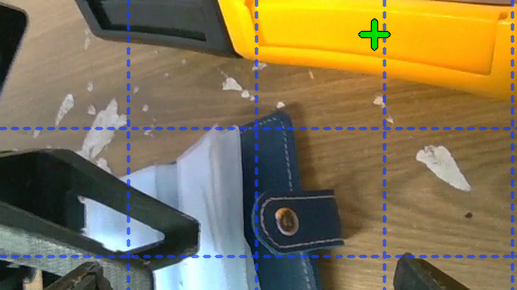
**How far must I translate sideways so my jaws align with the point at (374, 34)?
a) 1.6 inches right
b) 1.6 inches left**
a) 1.6 inches right

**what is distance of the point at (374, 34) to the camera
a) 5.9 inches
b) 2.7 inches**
a) 5.9 inches

